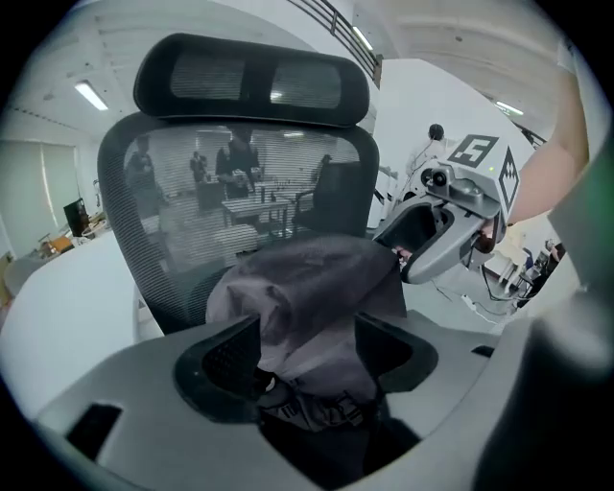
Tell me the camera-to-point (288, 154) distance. Around 23 centimetres.
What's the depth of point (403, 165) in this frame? Roughly 211 centimetres.
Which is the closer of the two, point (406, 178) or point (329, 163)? The closer one is point (329, 163).
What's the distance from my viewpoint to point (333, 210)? 30 centimetres, roughly.
